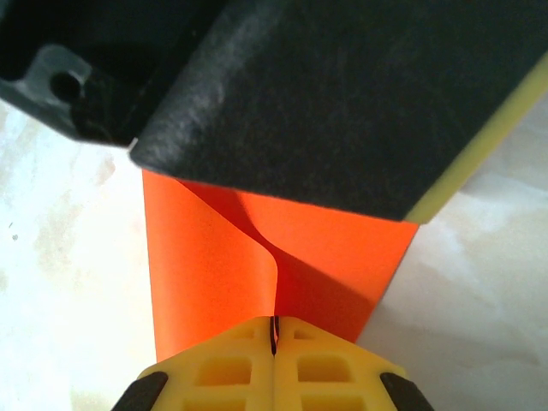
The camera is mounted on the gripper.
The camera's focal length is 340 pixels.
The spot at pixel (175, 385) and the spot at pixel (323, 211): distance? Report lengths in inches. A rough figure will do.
Roughly 2 inches.
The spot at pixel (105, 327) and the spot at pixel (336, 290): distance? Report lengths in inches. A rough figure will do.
Roughly 4 inches.
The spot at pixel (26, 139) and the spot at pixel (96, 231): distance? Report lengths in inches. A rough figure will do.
Roughly 4 inches.
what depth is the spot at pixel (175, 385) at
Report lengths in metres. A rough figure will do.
0.06 metres, roughly.
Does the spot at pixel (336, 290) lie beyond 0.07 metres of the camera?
Yes.
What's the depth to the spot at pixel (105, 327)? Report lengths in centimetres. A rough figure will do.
About 13 centimetres from the camera.
